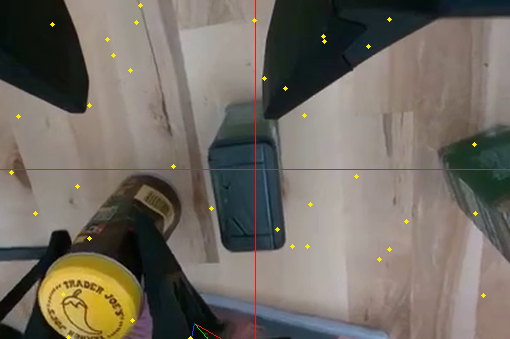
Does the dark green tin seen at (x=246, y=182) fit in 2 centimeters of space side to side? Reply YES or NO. NO
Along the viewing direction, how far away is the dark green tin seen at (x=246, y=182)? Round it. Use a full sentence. From the lens, the dark green tin seen at (x=246, y=182) is about 19 centimeters away.
